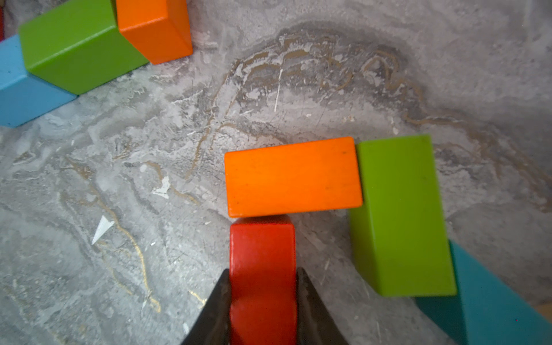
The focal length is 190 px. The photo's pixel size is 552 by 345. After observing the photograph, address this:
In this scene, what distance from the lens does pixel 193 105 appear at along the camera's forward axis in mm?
128

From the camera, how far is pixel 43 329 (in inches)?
4.98

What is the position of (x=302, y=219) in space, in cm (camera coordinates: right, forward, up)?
(2.2, 11.3, -2.7)

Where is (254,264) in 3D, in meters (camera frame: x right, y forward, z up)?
(-0.004, 0.084, -0.038)

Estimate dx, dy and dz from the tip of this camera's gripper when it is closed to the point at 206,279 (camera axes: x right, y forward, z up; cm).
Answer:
(-3.6, 2.2, -1.1)

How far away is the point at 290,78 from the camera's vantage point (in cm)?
12.2

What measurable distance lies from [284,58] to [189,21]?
0.073 meters

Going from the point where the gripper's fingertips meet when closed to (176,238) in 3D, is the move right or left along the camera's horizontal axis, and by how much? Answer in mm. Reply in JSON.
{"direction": "left", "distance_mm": 56}

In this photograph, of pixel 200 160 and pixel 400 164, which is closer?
pixel 400 164

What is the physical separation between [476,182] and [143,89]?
21.0cm

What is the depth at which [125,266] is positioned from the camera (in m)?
0.124

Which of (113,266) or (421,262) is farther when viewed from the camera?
(113,266)

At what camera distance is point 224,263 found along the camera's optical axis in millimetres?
116

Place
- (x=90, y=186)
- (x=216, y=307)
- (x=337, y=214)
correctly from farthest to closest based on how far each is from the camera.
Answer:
(x=90, y=186), (x=337, y=214), (x=216, y=307)

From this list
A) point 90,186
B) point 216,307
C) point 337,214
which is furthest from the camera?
point 90,186

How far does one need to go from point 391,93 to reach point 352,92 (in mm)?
23

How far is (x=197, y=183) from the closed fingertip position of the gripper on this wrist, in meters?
0.067

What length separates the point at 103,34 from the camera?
108 millimetres

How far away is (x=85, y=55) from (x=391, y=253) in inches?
7.42

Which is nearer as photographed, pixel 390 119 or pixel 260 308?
pixel 260 308

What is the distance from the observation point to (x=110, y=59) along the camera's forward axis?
4.81 inches

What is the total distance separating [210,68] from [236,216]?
3.74 inches

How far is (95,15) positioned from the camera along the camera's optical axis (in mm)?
108

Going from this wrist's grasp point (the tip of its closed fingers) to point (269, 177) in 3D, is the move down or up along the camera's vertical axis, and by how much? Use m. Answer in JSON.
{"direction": "up", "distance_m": 0.048}

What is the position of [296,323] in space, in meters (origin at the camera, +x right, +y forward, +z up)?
(0.013, 0.081, -0.061)

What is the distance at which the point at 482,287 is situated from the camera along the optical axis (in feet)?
0.246
